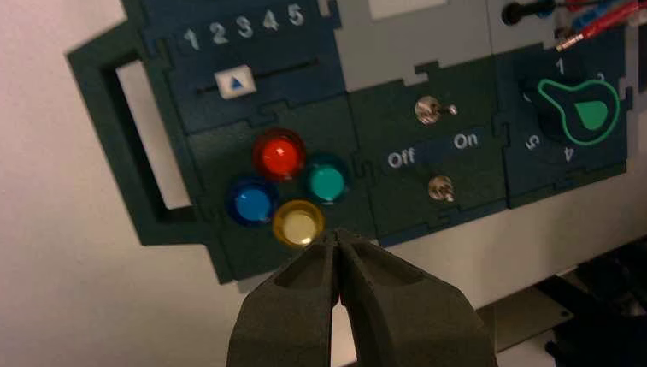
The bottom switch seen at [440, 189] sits 25 cm from the camera.
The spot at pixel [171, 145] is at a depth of 21 cm.
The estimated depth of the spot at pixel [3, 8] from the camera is 22 cm.
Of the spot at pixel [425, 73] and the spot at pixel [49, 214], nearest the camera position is the spot at pixel [425, 73].
